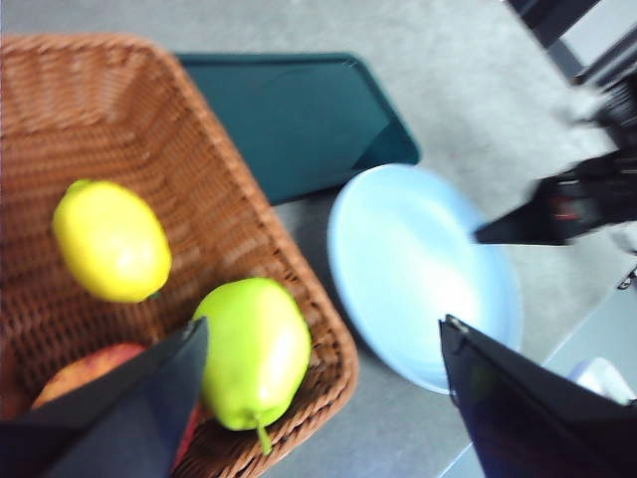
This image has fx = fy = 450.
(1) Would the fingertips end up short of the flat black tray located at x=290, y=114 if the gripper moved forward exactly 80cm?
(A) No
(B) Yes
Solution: (A) No
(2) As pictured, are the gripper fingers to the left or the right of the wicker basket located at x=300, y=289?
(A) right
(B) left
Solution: (A) right
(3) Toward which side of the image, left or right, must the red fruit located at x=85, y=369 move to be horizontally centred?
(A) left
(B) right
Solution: (B) right
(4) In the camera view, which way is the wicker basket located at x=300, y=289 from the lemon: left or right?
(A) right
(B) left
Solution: (A) right
